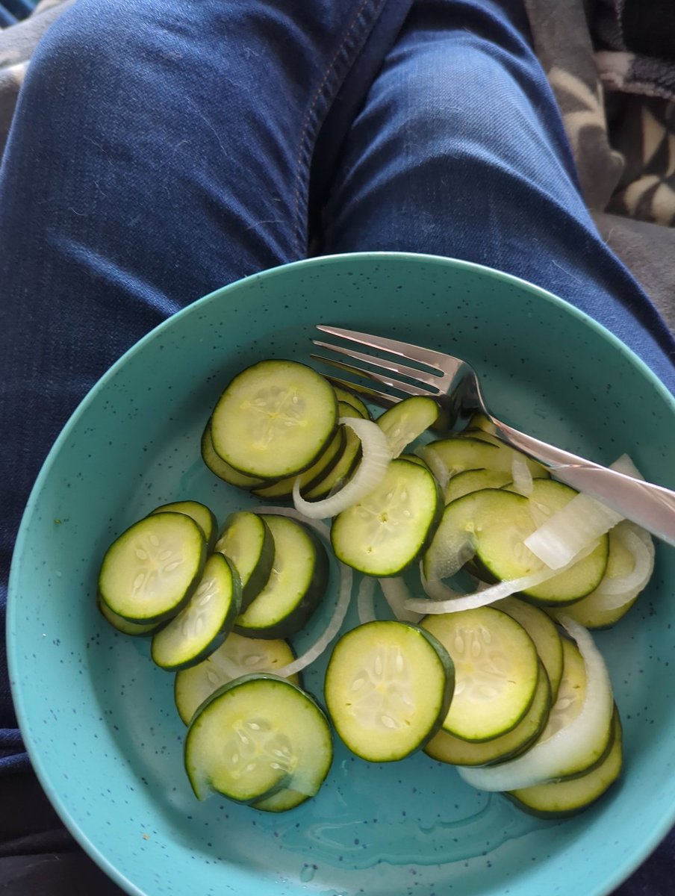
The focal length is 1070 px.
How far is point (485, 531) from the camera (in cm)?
33.1
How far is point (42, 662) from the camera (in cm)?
32.5
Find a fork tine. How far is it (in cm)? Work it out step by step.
Position in the image: (387, 345)
Edges: (316, 325), (438, 360)
Span in pixels = sqrt((438 - 316)^2 + (360 - 325)^2) = 127 px
Real span ≈ 4.1 cm
Depth = focal length * real span / span in pixels = 1070 * 4.1 / 127 = 34.5 cm
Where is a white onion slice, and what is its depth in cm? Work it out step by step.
Position in the image: (484, 590)
Edges: (409, 608), (593, 547)
Span in pixels = sqrt((593 - 409)^2 + (608 - 547)^2) = 194 px
Real span ≈ 6.0 cm
Depth = focal length * real span / span in pixels = 1070 * 6.0 / 194 = 33.1 cm
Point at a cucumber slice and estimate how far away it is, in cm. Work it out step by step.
Position in the image: (504, 540)
Edges: (439, 524), (604, 565)
Span in pixels = sqrt((604 - 439)^2 + (565 - 524)^2) = 170 px
Real span ≈ 5.3 cm
Depth = focal length * real span / span in pixels = 1070 * 5.3 / 170 = 33.4 cm
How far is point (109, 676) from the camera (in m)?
0.347
